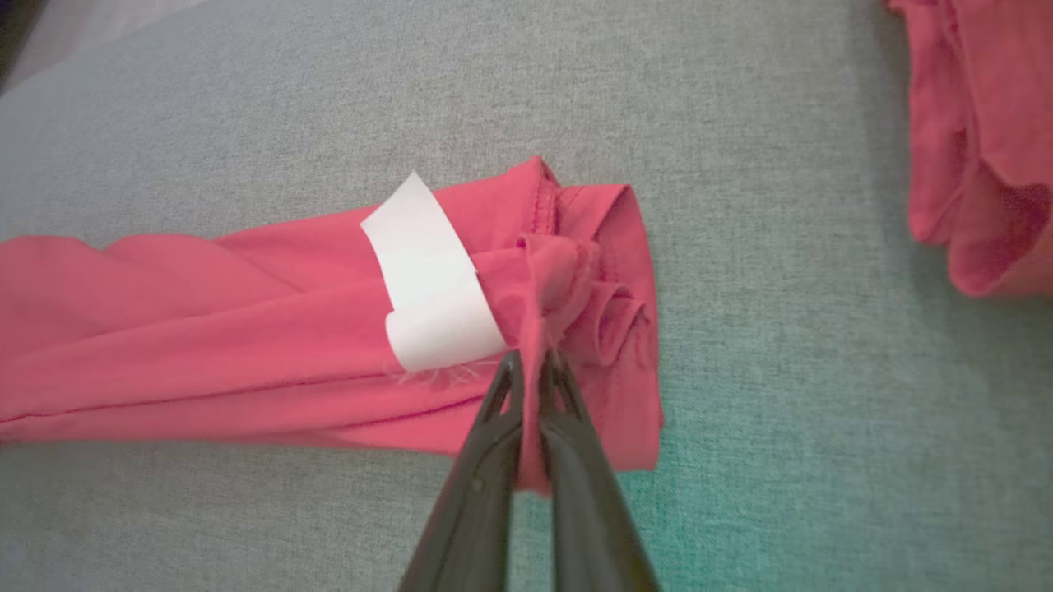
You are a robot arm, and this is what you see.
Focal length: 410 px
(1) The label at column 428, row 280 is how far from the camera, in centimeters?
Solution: 11.6 cm
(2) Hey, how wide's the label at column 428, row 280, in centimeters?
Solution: 2.6 cm
